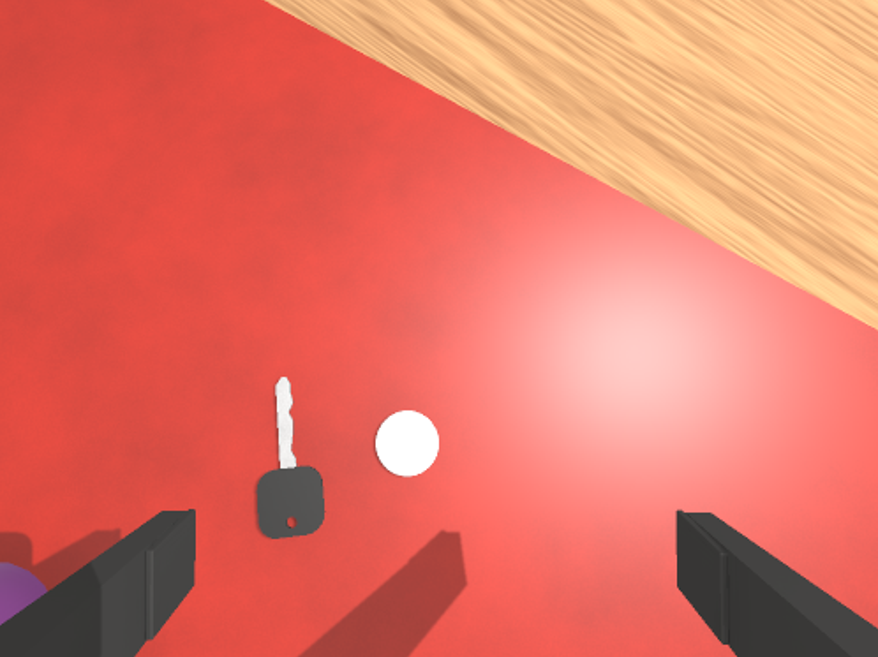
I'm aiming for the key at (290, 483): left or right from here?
left
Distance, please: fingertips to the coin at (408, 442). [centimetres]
around 9.5 centimetres
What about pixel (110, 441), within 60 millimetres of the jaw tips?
no
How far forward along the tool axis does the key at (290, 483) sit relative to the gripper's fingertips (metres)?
around 0.087 metres
